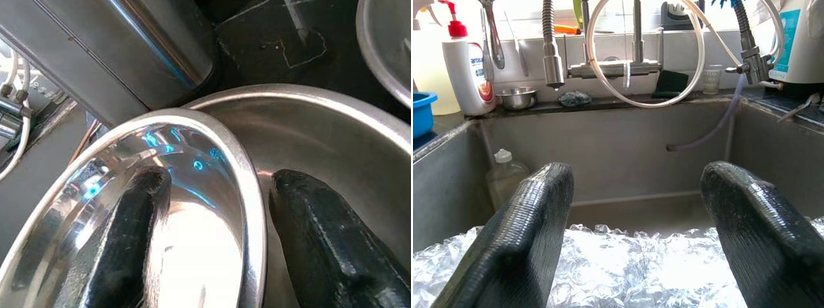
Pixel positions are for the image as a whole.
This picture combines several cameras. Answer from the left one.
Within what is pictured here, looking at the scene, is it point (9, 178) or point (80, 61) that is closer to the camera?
point (80, 61)

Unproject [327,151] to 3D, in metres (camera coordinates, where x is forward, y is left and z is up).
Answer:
(0.132, -0.052, 0.001)

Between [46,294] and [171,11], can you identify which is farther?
[171,11]

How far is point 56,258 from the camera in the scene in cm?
15.8

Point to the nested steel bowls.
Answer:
(174, 229)

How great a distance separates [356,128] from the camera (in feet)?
0.366

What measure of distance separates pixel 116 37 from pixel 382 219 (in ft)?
0.587

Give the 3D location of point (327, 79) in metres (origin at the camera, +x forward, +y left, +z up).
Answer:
(0.162, -0.064, 0.039)

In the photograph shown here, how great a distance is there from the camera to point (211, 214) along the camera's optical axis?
0.479 ft

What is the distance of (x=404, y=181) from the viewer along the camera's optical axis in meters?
0.102

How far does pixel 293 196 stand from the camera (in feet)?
0.268

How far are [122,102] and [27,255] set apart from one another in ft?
0.398

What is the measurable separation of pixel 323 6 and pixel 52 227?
0.218 metres

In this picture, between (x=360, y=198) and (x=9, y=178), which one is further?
(x=9, y=178)

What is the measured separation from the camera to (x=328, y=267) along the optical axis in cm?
6.3

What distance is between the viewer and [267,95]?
0.136 meters

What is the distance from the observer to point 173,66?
0.217 metres

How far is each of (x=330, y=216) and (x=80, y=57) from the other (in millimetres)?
190
